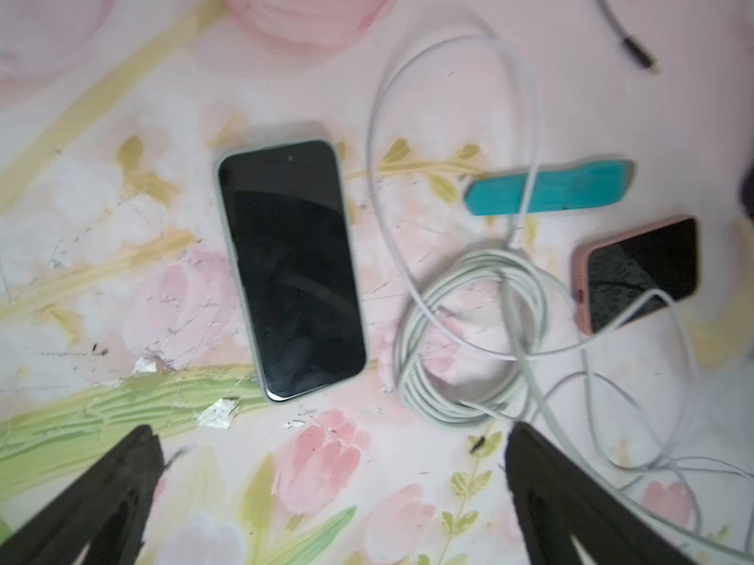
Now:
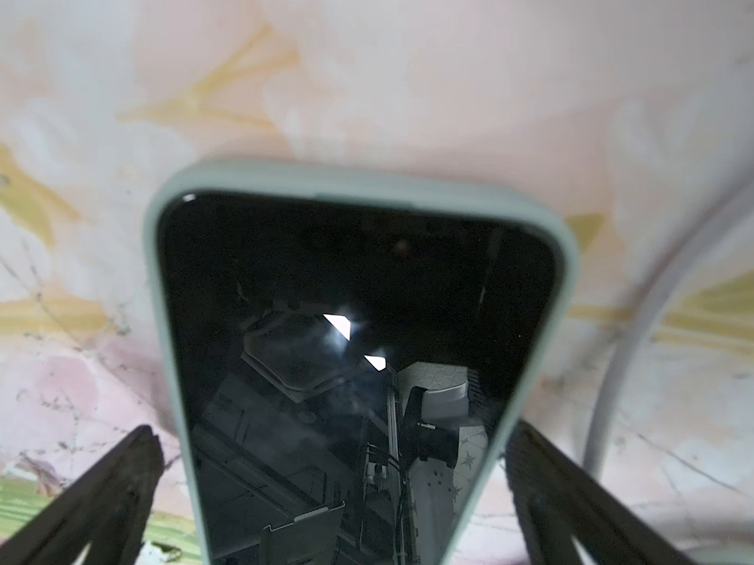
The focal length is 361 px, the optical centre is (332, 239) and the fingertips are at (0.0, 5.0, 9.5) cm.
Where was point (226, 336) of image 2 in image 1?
[243, 218]
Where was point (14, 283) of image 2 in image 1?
[152, 231]
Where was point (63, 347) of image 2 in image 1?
[172, 260]
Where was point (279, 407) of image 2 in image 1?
[266, 248]
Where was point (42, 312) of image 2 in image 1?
[163, 243]
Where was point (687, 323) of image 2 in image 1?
[386, 169]
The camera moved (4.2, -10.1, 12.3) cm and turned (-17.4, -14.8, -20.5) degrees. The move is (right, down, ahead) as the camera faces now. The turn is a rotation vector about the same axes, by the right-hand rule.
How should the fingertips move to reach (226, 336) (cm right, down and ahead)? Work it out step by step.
Same point in image 1: (243, 218)
Lens distortion: small
Corrected for the turn = (243, 218) rotated by (17.4, 14.8, 20.5) degrees = (368, 91)
Disparity in y = 91 - 336 = -245 px
Pixels from centre = 91 - 239 = -148 px
Depth = (focal length * move down - pixels from centre * move ahead) / disparity = (361 * (-10.1) - (-148) * 12.3) / (-245) = (-3646.1 - (-1820.4)) / (-245) = -1825.7 / (-245) = 7.5 cm
Right of the camera = (x - centre x) * depth / focal length = (226 - 332) * 7.5 / 361 = -2.2 cm
Down from the camera = (y - centre y) * depth / focal length = (336 - 239) * 7.5 / 361 = 2.0 cm
Offset = (right, down, depth) - fingertips = (-2.2, 2.0, 7.5) - (0.0, 5.0, 9.5) = (-2.2, -3.0, -2.0) cm
Between the fingers? no
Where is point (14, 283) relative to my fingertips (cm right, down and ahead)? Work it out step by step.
Same point in image 1: (152, 231)
Lens distortion: small
Corrected for the turn = (152, 231) rotated by (17.4, 14.8, 20.5) degrees = (280, 77)
Disparity in x = 280 - 14 = 266 px
Pixels from centre = 280 - 332 = -52 px
Depth = (focal length * move right - pixels from centre * move ahead) / disparity = (361 * 4.2 - (-52) * 12.3) / 266 = (1516.2 - (-639.6)) / 266 = 2155.8 / 266 = 8.1 cm
Right of the camera = (x - centre x) * depth / focal length = (14 - 332) * 8.1 / 361 = -7.1 cm
Down from the camera = (y - centre y) * depth / focal length = (283 - 239) * 8.1 / 361 = 1.0 cm
Offset = (right, down, depth) - fingertips = (-7.1, 1.0, 8.1) - (0.0, 5.0, 9.5) = (-7.1, -4.0, -1.4) cm
Between the fingers? no
